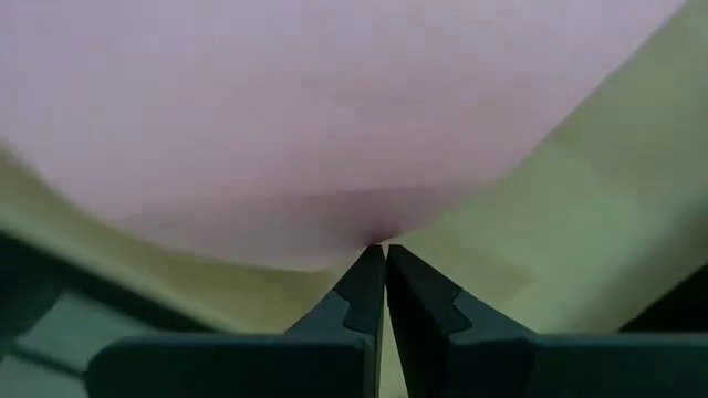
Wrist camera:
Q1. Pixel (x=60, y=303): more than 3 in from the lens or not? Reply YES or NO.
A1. YES

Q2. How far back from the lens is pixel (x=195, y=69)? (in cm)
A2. It's roughly 11 cm from the lens.

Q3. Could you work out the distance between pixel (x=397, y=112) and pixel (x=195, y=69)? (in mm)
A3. That's roughly 63 mm.

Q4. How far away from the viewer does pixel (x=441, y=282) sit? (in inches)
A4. Approximately 3 in.

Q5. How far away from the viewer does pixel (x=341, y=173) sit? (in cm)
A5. Depth: 12 cm.

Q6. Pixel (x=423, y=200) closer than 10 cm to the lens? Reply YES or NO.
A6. NO

